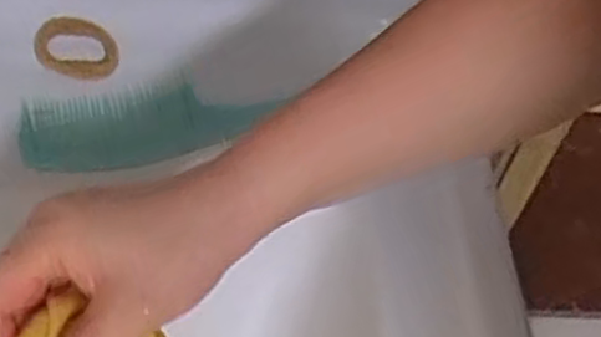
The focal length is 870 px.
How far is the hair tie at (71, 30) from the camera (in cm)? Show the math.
Edges: (33, 48), (119, 48)
Real span ≈ 5.8 cm
Span in the image = 119 - 33 = 86 px
Depth = focal length * real span / span in the image = 870 * 5.8 / 86 = 58.7 cm
